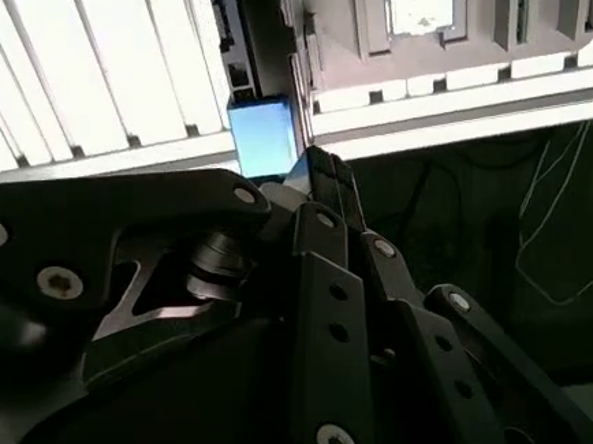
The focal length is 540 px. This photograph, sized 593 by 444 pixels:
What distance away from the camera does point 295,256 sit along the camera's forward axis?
0.104m

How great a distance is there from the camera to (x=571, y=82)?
0.338 meters

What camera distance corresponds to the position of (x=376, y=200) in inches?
53.57

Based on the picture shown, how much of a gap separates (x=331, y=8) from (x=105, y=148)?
0.558 ft

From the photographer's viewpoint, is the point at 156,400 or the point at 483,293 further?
the point at 483,293

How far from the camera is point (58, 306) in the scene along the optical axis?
0.068 metres

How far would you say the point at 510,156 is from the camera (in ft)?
4.305

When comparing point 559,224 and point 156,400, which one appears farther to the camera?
point 559,224

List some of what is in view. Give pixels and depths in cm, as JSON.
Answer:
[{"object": "pale grey moulded fixture tray", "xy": [422, 52], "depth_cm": 31.4}, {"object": "square silver processor chip", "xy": [418, 0], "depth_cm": 28.9}]

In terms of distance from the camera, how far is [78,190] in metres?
0.088

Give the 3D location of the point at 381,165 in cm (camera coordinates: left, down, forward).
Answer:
(-20.5, -13.5, 130.8)

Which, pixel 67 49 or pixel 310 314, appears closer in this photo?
pixel 310 314

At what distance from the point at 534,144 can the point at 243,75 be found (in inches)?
50.25

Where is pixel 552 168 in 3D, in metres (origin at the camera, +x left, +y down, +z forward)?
(-0.631, -0.131, 1.340)

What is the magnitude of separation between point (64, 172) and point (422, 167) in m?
1.062

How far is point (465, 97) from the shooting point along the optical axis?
1.119 feet

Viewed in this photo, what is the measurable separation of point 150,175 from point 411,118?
275mm

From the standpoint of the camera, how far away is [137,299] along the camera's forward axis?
3.95 inches
